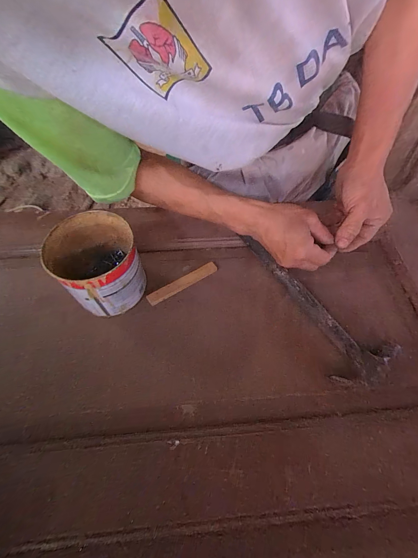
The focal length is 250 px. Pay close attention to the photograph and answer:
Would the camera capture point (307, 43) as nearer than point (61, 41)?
No

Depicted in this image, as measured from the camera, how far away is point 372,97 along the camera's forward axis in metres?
0.313

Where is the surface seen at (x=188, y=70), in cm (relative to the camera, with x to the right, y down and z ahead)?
(-1.8, -17.9, 21.8)

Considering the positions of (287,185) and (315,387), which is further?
(287,185)

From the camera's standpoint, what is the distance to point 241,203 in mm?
337

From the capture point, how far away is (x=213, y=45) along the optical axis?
0.701 feet

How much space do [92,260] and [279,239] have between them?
0.273 meters

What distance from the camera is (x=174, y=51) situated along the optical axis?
0.670 feet

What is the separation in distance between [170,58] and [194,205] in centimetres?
17.5

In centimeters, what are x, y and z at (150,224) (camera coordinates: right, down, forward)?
(-9.8, -9.1, 41.8)

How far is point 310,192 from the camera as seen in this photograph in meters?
0.482

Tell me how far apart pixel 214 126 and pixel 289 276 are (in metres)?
0.222

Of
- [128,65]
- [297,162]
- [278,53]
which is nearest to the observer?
[128,65]

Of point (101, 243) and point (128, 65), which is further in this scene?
point (101, 243)

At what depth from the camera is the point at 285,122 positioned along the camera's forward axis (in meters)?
0.325

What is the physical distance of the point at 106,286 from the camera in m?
0.302

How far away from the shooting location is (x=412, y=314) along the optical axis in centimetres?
38.6

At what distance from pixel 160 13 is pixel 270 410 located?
40.7cm

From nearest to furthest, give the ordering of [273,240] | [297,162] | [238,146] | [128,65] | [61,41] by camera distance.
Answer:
[61,41] < [128,65] < [238,146] < [273,240] < [297,162]

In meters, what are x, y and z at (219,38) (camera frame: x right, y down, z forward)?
(0.009, -0.200, 0.210)

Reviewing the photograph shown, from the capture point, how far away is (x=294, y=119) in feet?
1.084

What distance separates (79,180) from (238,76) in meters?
0.213

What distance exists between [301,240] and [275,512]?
1.015 feet
